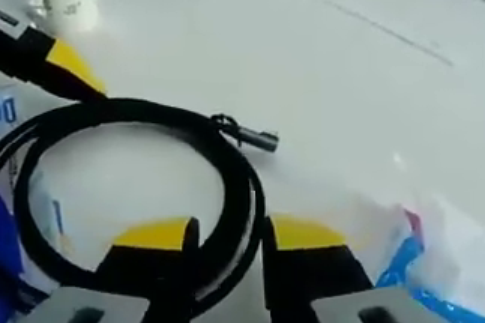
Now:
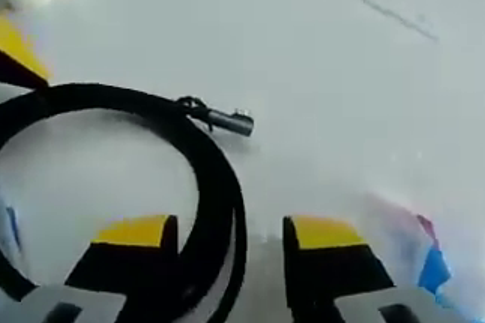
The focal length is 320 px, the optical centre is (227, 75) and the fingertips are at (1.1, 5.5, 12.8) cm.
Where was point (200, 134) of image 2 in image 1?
[229, 147]
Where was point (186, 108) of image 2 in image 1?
[219, 125]
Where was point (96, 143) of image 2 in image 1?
[134, 150]
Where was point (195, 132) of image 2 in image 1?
[225, 146]
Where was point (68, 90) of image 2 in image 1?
[110, 104]
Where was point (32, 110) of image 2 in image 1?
[76, 120]
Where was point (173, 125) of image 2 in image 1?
[203, 138]
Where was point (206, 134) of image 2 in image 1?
[235, 148]
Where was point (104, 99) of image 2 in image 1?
[142, 114]
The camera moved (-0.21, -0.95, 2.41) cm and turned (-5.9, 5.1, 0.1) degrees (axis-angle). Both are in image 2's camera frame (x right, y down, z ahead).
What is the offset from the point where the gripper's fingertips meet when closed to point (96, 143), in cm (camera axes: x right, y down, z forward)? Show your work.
Same point in image 1: (134, 150)
Lens distortion: large, but it mostly cancels out here
With the camera's turn undone = (134, 150) rotated by (5.9, -5.1, -0.1) degrees = (104, 118)
Disparity in y = 118 - 143 = -25 px
Pixels from centre = 118 - 75 = 43 px
Depth = (focal length × move down - pixels from centre × move ahead) / disparity = (320 × (-0.95) - 43 × 2.41) / (-25) = (-304 - 103.63) / (-25) = -407.63 / (-25) = 16.3 cm
Right of the camera ≈ -7.2 cm
Down from the camera ≈ 3.8 cm
From the fingertips = (right, down, depth) - fingertips = (-7.2, 3.8, 16.3) - (1.1, 5.5, 12.8) = (-8.3, -1.7, 3.5) cm
Between the fingers? no
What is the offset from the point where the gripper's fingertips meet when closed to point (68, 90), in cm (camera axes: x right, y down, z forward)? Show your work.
Same point in image 1: (110, 104)
Lens distortion: large, but it mostly cancels out here
With the camera's turn undone = (110, 104) rotated by (5.9, -5.1, -0.1) degrees = (77, 72)
Disparity in y = 72 - 90 = -18 px
Pixels from centre = 72 - 75 = -3 px
Depth = (focal length × move down - pixels from centre × move ahead) / disparity = (320 × (-0.95) - (-3) × 2.41) / (-18) = (-304 - (-7.23)) / (-18) = -296.77 / (-18) = 16.5 cm
Right of the camera ≈ -9.0 cm
Down from the camera ≈ 0.9 cm
From the fingertips = (right, down, depth) - fingertips = (-9.0, 0.9, 16.5) - (1.1, 5.5, 12.8) = (-10.1, -4.6, 3.7) cm
Between the fingers? no
